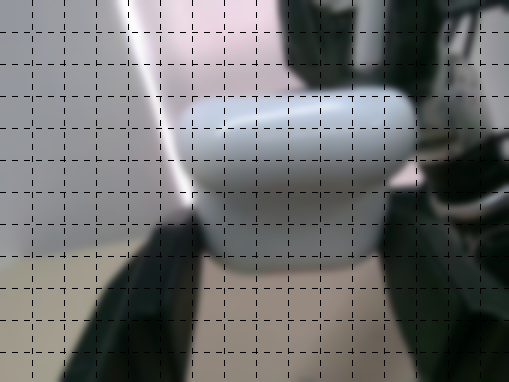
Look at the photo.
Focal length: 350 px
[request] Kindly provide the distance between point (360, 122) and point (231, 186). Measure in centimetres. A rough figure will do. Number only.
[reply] 3
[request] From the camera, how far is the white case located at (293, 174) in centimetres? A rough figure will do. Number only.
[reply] 7
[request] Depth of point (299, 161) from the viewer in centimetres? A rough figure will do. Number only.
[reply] 7
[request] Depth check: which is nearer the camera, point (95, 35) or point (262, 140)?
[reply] point (262, 140)
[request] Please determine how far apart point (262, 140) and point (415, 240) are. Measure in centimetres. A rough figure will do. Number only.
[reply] 4
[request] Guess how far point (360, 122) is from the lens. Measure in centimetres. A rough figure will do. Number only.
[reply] 7
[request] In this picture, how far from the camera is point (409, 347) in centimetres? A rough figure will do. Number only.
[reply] 7
